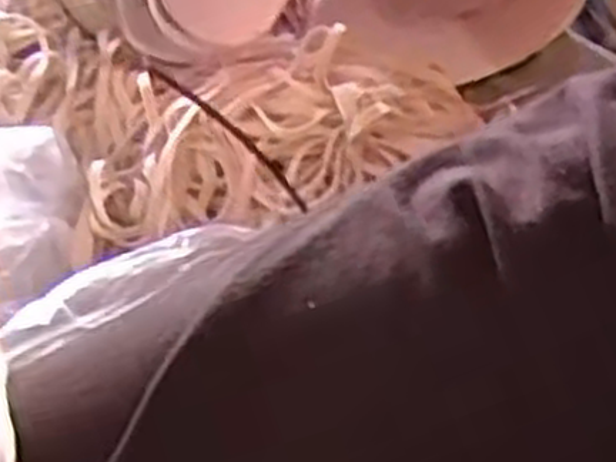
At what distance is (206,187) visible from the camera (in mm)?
730

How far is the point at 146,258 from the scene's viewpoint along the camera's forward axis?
63.7cm

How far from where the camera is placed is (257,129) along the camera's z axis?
721mm

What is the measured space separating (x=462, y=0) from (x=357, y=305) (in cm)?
55.0

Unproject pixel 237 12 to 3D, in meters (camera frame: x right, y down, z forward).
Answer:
(-0.050, -0.155, 0.794)

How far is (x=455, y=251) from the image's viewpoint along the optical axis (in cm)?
33.7

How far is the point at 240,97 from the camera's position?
72.3 cm

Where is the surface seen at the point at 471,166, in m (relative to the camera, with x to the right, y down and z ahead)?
(0.054, -0.022, 0.369)

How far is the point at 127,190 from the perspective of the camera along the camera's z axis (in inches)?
29.37

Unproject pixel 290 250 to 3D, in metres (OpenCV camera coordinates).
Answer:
(-0.006, 0.006, 0.354)

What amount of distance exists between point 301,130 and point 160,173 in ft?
0.316

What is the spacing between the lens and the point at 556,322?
34.4 cm

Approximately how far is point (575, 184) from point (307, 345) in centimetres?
9.5

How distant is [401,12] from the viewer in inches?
31.86

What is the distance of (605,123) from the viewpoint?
0.355 m

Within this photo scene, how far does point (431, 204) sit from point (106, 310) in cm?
30.9

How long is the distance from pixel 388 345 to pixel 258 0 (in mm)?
499

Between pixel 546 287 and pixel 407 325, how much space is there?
4.4cm

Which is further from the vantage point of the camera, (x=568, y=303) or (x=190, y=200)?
(x=190, y=200)
